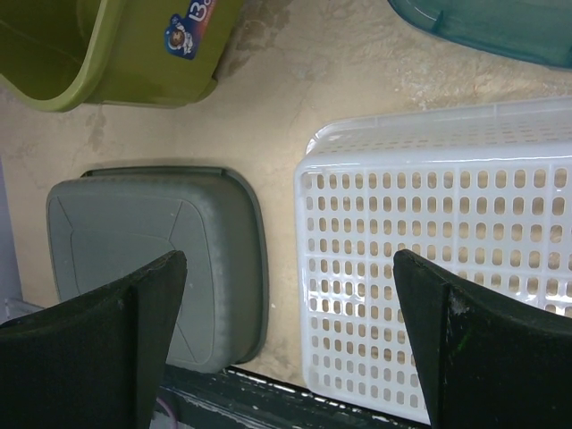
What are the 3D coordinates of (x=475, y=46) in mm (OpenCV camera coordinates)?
(148, -139, 279)

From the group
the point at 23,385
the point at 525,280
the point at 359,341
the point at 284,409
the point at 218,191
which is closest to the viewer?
the point at 23,385

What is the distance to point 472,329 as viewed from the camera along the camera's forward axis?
0.09 m

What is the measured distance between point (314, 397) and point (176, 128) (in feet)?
1.20

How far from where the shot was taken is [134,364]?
10.0 cm

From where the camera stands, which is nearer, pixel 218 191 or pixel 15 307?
pixel 218 191

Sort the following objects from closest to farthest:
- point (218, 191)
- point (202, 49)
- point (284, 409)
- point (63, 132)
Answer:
point (202, 49), point (218, 191), point (284, 409), point (63, 132)

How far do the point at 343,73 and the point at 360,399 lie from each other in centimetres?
28.5

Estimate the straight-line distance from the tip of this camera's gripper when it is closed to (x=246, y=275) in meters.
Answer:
0.24

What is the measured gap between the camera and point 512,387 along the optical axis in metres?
0.07

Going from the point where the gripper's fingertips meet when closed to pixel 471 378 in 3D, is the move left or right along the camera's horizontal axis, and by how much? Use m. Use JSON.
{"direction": "right", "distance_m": 0.045}

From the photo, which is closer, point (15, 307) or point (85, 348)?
point (85, 348)

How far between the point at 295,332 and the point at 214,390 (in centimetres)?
16.6

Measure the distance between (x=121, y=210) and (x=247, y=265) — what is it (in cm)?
17.1

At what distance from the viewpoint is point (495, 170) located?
0.20 m

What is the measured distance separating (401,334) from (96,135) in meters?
0.50

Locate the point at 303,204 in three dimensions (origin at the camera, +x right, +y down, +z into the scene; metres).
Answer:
(0.009, -0.011, 0.263)

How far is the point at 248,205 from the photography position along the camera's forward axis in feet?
1.29

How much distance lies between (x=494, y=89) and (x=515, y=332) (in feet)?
0.90

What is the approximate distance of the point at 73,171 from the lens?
550 millimetres

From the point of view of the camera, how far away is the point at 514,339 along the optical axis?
6.9cm

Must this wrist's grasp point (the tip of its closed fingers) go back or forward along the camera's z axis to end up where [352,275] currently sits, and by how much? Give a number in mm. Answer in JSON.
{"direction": "forward", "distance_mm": 105}

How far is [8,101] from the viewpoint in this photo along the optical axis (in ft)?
1.98

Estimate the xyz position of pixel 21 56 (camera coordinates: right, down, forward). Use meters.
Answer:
(-0.265, -0.159, 0.340)

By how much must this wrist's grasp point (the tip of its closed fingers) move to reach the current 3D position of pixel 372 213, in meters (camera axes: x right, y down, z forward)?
(0.056, -0.020, 0.091)

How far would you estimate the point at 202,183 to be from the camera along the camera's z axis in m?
0.38

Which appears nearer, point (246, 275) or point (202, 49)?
point (202, 49)
